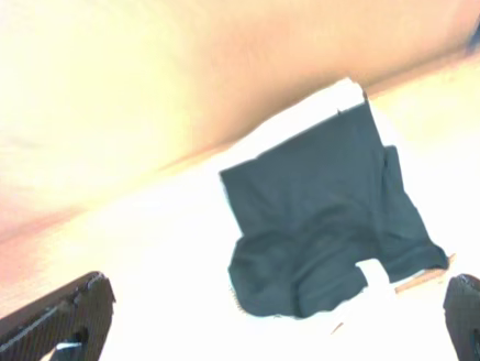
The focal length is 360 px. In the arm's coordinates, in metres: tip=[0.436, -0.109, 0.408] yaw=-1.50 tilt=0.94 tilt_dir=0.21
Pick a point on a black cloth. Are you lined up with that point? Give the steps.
Black cloth: pixel (326, 212)
Going straight down, the gripper lands at: (337, 343)
Gap right in the picture ≈ 0.001 m
Gap up in the picture ≈ 0.135 m
Picture right, in the arm's axes = (cos(yaw), sin(yaw)) = (cos(-1.50), sin(-1.50)) = (0.071, -0.997)
Picture up, in the arm's axes = (-sin(yaw), cos(yaw)) = (0.997, 0.071)
Move = gap right * picture right + gap up * picture up = 0.001 * (0.071, -0.997) + 0.135 * (0.997, 0.071) = (0.135, 0.009) m
Goal = tip + move = (0.436, -0.109) + (0.135, 0.009) = (0.571, -0.100) m
Length of the move = sqrt(0.135^2 + 0.009^2) = 0.135 m
Lined up (within 0.02 m)? 0.135 >= 0.02, so no
